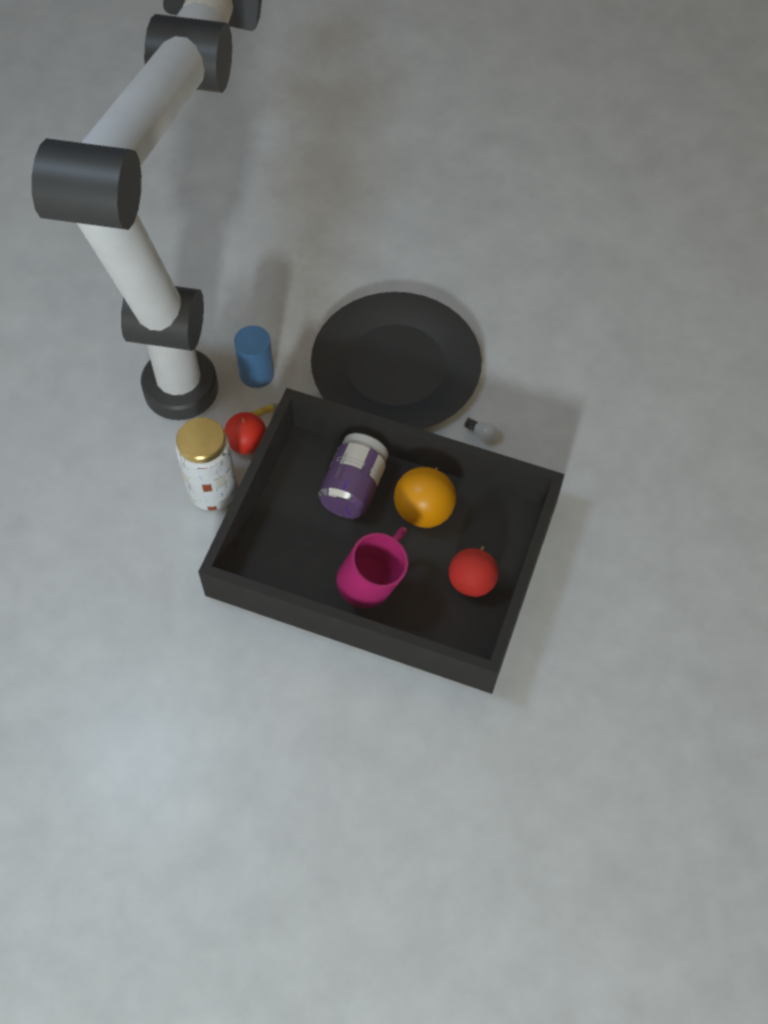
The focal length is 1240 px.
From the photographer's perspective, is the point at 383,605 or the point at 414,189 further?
the point at 414,189

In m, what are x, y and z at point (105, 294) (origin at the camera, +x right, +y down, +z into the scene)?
(-0.422, -0.330, 1.887)

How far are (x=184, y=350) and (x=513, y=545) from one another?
518mm

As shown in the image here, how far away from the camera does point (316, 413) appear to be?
1.73 metres

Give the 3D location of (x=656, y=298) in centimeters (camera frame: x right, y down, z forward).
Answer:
(41.4, -32.4, 189.1)

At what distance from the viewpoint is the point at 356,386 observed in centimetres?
180.6

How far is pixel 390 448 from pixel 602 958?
0.72 metres

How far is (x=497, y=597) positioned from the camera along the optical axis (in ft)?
5.42

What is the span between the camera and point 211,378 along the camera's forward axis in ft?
5.82

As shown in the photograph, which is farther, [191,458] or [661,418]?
[661,418]

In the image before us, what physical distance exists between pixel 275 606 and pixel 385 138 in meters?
0.87

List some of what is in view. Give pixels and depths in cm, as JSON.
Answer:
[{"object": "jar", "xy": [206, 463], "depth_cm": 160.4}]

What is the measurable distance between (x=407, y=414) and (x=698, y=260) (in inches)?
21.21

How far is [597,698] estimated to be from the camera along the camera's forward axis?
5.211 ft

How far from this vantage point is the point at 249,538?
1.69m

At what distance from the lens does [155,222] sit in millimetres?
1955

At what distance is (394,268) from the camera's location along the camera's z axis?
191.5cm

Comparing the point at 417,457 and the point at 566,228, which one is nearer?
the point at 417,457
